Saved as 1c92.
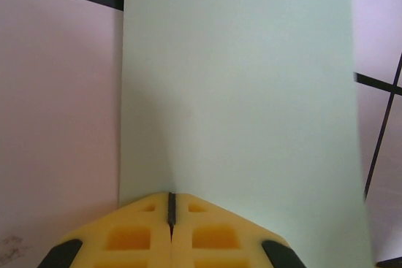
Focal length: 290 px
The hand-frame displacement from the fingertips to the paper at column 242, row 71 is 2.4 cm right, 3.8 cm up and 2.5 cm forward.
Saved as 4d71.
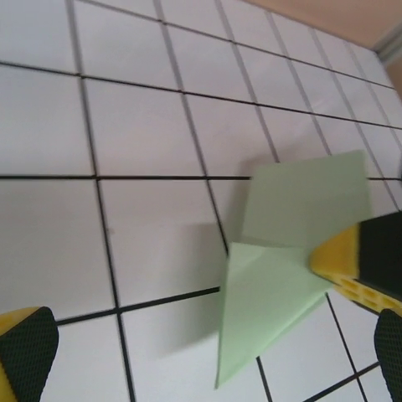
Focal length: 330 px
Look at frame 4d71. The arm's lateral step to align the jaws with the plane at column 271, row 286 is 3.8 cm right.
